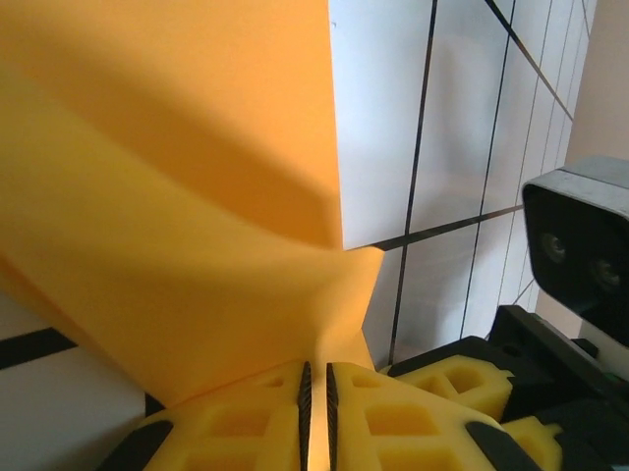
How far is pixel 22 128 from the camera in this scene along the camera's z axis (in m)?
0.046

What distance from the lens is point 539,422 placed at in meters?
0.107

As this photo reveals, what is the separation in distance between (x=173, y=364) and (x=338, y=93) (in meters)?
0.070

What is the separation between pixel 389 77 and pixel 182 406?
0.099 metres

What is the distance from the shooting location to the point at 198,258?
66mm

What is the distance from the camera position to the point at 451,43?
14.4 cm

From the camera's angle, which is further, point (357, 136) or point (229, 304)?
point (357, 136)

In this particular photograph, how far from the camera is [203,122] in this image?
0.212ft

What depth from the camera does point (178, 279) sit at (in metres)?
0.064

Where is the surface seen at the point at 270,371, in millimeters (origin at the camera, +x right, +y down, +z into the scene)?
(-9, 29, 84)

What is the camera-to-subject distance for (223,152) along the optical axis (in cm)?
6.9

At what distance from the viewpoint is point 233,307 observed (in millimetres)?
74

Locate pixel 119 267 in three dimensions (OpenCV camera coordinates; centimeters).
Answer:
(-2.8, 0.4, 5.7)

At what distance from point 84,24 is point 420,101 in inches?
4.21

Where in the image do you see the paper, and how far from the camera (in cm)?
(197, 244), 6.6 cm

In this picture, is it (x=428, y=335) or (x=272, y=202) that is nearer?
(x=272, y=202)

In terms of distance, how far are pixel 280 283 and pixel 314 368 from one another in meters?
0.027

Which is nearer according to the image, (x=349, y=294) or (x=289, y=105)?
(x=289, y=105)
